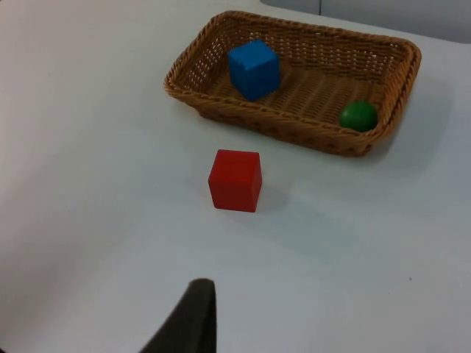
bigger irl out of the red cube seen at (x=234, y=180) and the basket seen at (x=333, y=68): the basket
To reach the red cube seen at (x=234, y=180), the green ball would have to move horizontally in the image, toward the left.
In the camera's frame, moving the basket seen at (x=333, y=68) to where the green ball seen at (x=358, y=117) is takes 0.5 cm to the right, 8.6 cm down and 11.3 cm back.
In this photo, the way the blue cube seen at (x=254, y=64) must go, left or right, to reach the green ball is right.
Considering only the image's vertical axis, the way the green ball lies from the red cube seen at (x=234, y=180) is up.
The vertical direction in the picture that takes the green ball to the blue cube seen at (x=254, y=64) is up.
